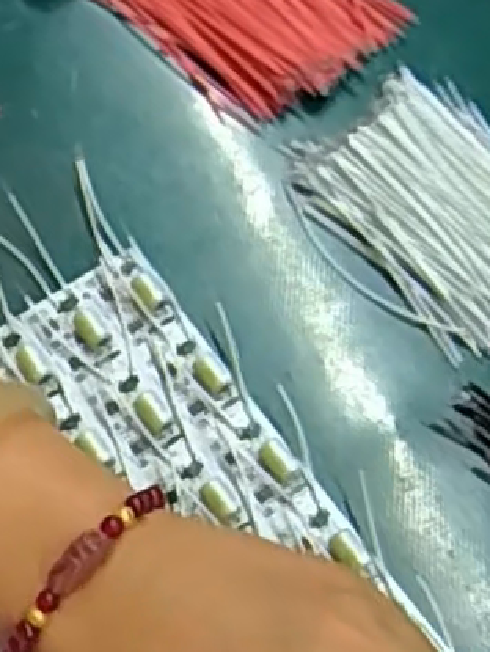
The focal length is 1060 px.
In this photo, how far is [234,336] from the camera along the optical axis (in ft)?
1.15

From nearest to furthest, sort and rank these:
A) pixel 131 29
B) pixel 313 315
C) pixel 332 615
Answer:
pixel 332 615, pixel 313 315, pixel 131 29

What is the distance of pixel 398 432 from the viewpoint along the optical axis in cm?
33.9

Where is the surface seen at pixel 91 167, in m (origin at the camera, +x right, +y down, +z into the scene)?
(-0.053, -0.054, 0.371)

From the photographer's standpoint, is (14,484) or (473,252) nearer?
(14,484)

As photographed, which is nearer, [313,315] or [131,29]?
[313,315]

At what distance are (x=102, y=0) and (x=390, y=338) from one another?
0.17 metres

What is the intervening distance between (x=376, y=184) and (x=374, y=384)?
2.68 inches

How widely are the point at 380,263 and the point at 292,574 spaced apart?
0.14 m

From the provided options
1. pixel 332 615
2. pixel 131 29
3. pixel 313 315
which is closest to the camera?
pixel 332 615

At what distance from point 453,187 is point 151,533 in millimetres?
164

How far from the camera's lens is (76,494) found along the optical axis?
0.28 metres

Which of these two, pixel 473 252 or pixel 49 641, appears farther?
pixel 473 252

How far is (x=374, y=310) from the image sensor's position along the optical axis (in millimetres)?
356

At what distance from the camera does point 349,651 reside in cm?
23.7

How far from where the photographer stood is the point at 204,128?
384 mm

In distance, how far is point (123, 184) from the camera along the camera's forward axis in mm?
371

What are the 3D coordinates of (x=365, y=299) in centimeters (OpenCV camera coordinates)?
(3.9, -0.8, 35.7)

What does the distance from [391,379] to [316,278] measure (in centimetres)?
4.3

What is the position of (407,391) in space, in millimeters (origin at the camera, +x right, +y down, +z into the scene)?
(52, 21, 345)

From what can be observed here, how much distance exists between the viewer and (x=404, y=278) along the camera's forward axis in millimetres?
361

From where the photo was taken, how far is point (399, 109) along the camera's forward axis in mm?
376

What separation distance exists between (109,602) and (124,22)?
0.760 ft
